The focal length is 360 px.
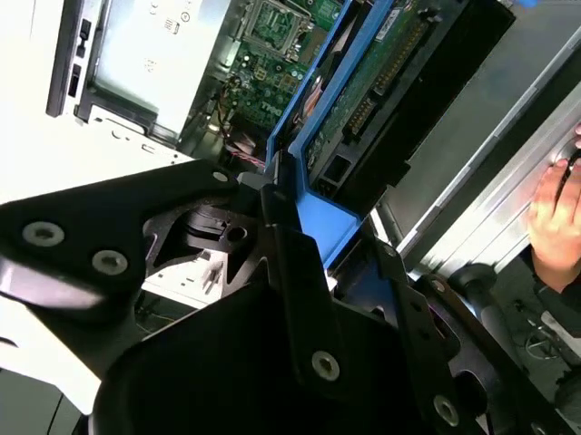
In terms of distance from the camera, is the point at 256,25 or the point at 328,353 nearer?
the point at 328,353

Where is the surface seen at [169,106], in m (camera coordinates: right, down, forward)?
(-0.099, -0.091, 0.296)

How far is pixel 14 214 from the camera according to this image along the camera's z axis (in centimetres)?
6.7

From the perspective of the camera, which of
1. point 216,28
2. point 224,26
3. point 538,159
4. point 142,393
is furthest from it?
point 538,159

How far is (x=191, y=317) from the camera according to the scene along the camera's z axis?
70 millimetres

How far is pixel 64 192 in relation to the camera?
77mm

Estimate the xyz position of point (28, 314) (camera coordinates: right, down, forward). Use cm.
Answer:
(-4.6, 1.8, 6.3)

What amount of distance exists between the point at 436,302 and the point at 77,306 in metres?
0.102

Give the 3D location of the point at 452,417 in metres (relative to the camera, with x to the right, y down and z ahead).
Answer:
(0.032, 0.040, 0.071)

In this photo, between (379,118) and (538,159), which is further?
(538,159)

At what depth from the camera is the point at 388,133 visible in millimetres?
125

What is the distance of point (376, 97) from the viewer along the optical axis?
0.404 feet

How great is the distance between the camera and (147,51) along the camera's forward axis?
27.4cm

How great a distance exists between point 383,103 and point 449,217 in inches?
9.59

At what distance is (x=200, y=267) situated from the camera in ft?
1.871

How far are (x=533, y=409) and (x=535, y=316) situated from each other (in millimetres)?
1978

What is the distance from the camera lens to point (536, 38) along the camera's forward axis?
31.5 cm

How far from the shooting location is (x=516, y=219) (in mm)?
539

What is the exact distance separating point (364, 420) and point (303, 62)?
0.401 metres

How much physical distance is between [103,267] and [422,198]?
344mm

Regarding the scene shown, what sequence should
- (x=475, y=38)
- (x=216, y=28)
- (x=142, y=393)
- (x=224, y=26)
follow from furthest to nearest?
(x=224, y=26), (x=216, y=28), (x=475, y=38), (x=142, y=393)

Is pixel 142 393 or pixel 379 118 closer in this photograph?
pixel 142 393
